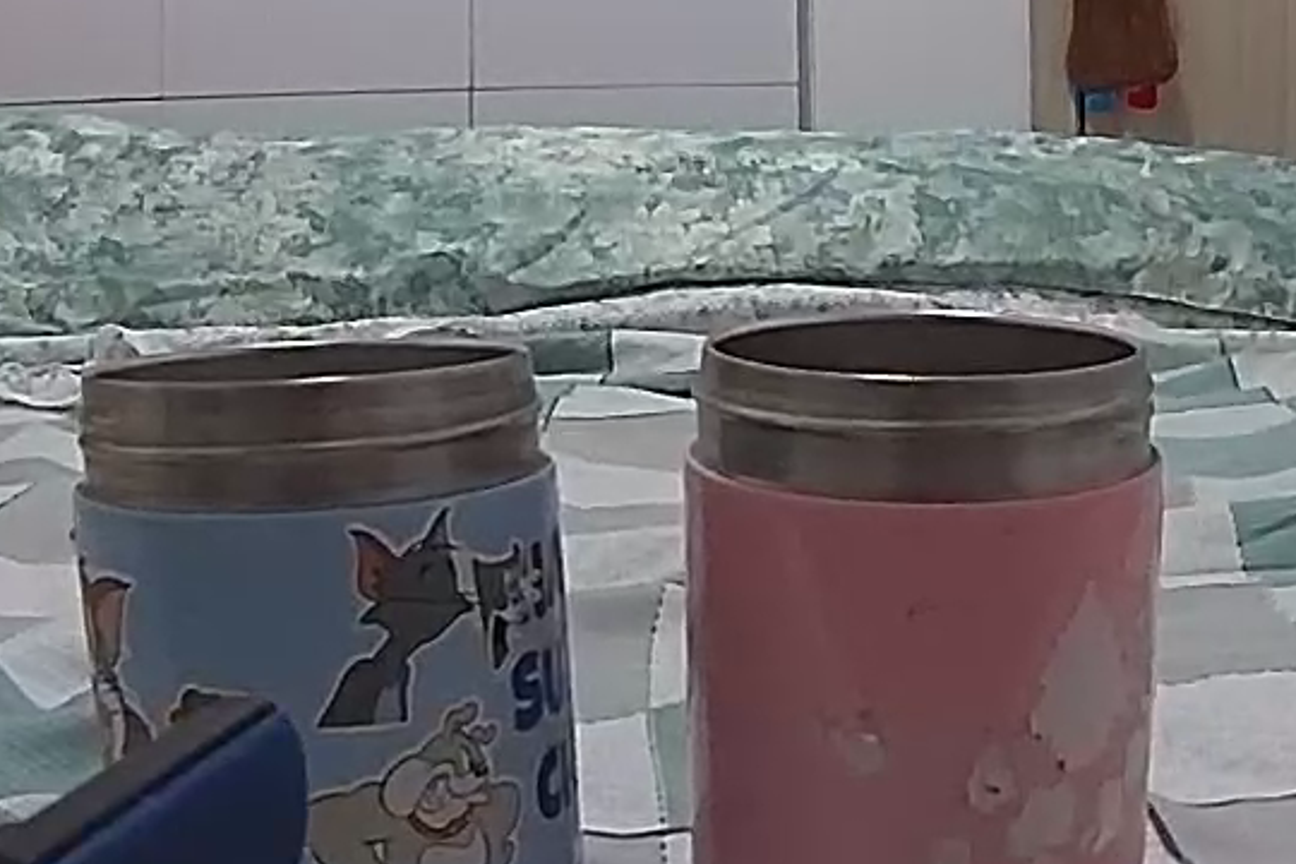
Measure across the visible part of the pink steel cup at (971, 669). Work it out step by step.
True span ≈ 7.9 cm
Edge pixels: (687, 669), (1153, 669)
Apparent span = 1153 - 687 = 466 px
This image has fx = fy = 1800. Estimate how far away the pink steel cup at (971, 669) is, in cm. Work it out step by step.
Depth = focal length · true span / apparent span = 1800 · 7.9 / 466 = 30.5 cm
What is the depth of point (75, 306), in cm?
115.4
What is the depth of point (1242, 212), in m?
1.278
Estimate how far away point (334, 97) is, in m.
2.339
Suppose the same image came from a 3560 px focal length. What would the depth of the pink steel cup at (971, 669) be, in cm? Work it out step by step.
Depth = focal length · true span / apparent span = 3560 · 7.9 / 466 = 60.4 cm
